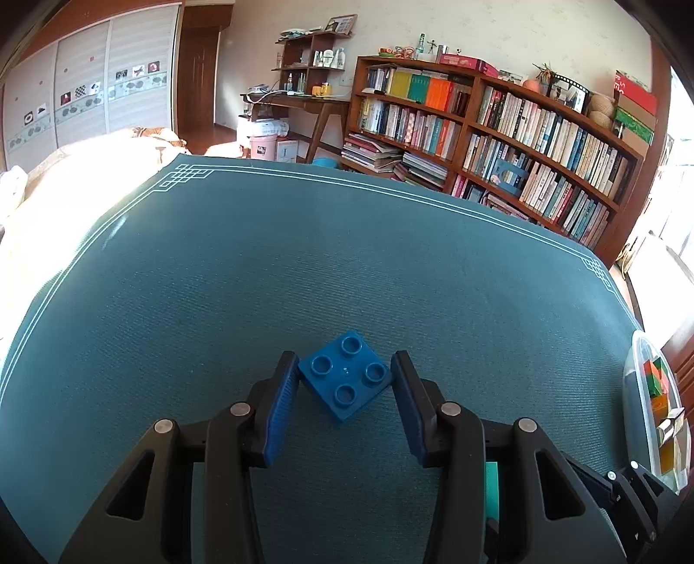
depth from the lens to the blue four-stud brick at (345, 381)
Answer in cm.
around 10.7 cm
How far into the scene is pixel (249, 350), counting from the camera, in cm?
around 14.3 cm
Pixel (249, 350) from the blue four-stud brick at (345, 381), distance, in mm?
around 65 mm
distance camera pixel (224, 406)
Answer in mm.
around 117 mm
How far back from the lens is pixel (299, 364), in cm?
around 11.0 cm
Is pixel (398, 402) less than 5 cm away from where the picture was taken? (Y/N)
N
